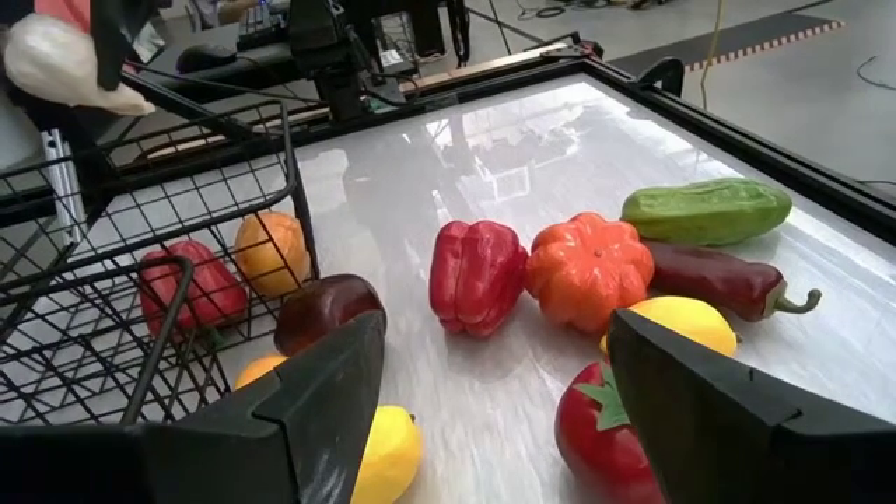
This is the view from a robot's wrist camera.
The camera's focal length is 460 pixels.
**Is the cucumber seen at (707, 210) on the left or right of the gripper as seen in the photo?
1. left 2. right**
2.

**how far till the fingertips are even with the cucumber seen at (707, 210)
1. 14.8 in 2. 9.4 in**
2.

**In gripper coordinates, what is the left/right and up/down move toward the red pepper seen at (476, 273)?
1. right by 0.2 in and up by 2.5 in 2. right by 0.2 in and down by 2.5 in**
2.

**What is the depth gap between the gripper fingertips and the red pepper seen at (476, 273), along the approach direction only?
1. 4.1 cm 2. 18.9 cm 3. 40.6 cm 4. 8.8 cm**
2.

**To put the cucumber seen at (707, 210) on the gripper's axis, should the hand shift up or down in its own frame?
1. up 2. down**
2.

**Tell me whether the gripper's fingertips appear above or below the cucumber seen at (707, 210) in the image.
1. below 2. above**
1.

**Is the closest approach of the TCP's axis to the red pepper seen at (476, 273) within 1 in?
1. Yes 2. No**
2.

